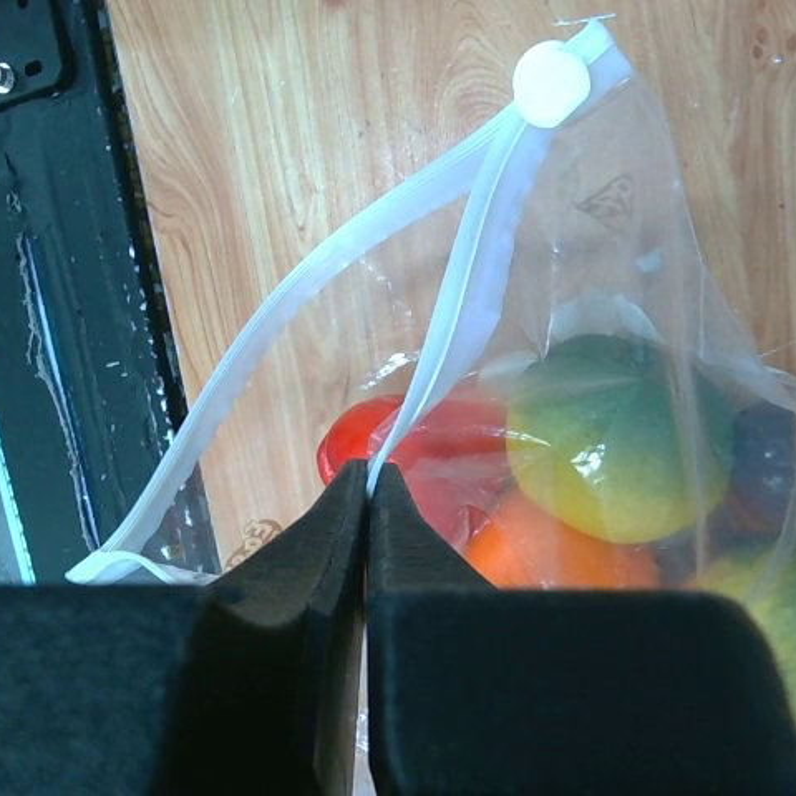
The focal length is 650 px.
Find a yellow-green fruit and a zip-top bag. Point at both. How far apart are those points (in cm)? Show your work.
Yellow-green fruit: at (624, 456), depth ≈ 23.2 cm
Zip-top bag: at (516, 332), depth ≈ 26.5 cm
Gap in the image plane ≈ 5.8 cm
Depth gap = 26.5 - 23.2 = 3.3 cm
Total distance = √(gap in the image plane² + depth gap²) = √(5.8² + 3.3²) = 6.7 cm
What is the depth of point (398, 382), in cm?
29.2
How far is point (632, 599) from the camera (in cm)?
3.3
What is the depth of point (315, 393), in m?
0.305
